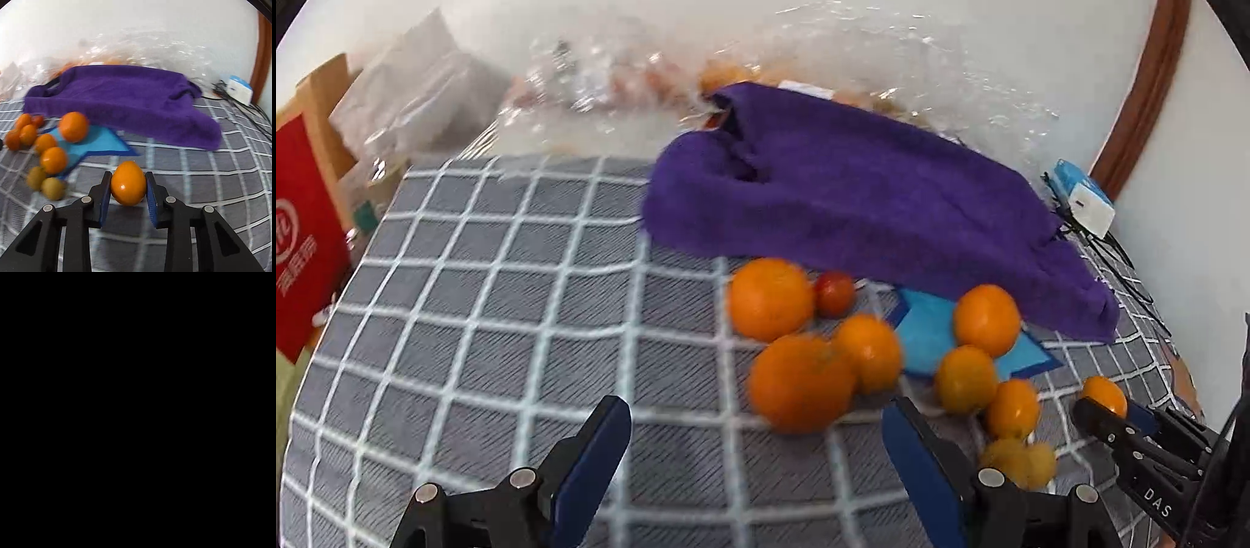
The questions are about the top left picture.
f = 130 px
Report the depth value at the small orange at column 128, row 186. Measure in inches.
Close to 3.6 in.

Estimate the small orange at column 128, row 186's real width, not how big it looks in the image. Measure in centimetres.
That'd be about 2.8 cm.

